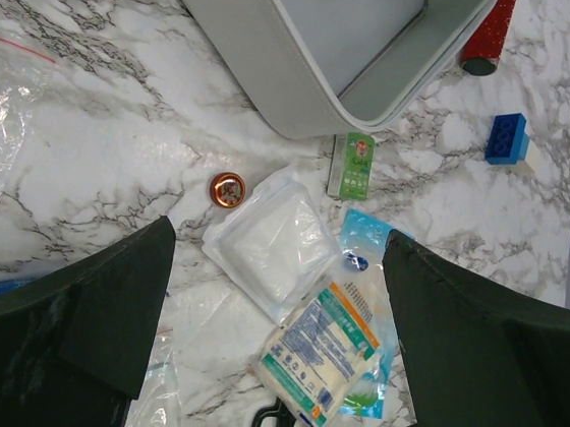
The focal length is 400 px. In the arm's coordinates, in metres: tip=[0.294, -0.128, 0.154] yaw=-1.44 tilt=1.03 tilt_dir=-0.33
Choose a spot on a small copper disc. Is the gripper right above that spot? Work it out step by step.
Small copper disc: at (227, 187)
Where the gripper would land: (152, 216)
Error right in the image ~ 0.051 m
Error up in the image ~ 0.019 m
Image right, in the arm's axes = (cos(yaw), sin(yaw)) = (cos(-1.44), sin(-1.44)) = (0.130, -0.991)
Image up, in the arm's axes = (-sin(yaw), cos(yaw)) = (0.991, 0.130)
Move = error right * image right + error up * image up = 0.051 * (0.130, -0.991) + 0.019 * (0.991, 0.130) = (0.025, -0.048) m
New position = tip + move = (0.294, -0.128) + (0.025, -0.048) = (0.319, -0.176) m
Length of the move = sqrt(0.025**2 + (-0.048)**2) = 0.054 m
Lined up (within 0.02 m)? 0.054 >= 0.02, so no
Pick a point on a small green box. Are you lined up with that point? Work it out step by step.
Small green box: at (349, 178)
Where the gripper would land: (152, 216)
Error right in the image ~ 0.163 m
Error up in the image ~ 0.027 m
Image right, in the arm's axes = (cos(yaw), sin(yaw)) = (cos(-1.44), sin(-1.44)) = (0.130, -0.991)
Image up, in the arm's axes = (-sin(yaw), cos(yaw)) = (0.991, 0.130)
Move = error right * image right + error up * image up = 0.163 * (0.130, -0.991) + 0.027 * (0.991, 0.130) = (0.048, -0.158) m
New position = tip + move = (0.294, -0.128) + (0.048, -0.158) = (0.342, -0.286) m
Length of the move = sqrt(0.048**2 + (-0.158)**2) = 0.165 m
Lined up (within 0.02 m)? 0.165 >= 0.02, so no
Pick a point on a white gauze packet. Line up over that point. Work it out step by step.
White gauze packet: at (274, 246)
Where the gripper would land: (152, 216)
Error right in the image ~ 0.081 m
Error up in the image ~ -0.025 m
Image right, in the arm's axes = (cos(yaw), sin(yaw)) = (cos(-1.44), sin(-1.44)) = (0.130, -0.991)
Image up, in the arm's axes = (-sin(yaw), cos(yaw)) = (0.991, 0.130)
Move = error right * image right + error up * image up = 0.081 * (0.130, -0.991) + (-0.025) * (0.991, 0.130) = (-0.014, -0.084) m
New position = tip + move = (0.294, -0.128) + (-0.014, -0.084) = (0.280, -0.212) m
Length of the move = sqrt((-0.014)**2 + (-0.084)**2) = 0.085 m
Lined up to begin with (within 0.02 m)? 0.085 >= 0.02, so no
